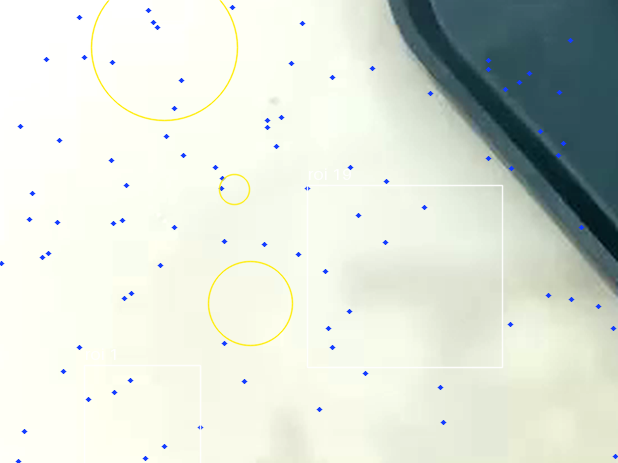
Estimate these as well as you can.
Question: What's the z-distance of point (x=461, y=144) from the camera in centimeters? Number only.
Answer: 26.7

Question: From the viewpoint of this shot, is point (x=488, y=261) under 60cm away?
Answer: yes

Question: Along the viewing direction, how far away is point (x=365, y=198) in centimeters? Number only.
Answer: 27.2

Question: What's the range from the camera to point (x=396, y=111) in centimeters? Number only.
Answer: 27.3

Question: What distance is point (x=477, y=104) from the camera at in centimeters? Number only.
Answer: 25.5

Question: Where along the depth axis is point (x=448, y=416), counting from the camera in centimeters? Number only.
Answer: 25.7

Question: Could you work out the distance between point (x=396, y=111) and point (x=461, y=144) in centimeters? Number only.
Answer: 2.5

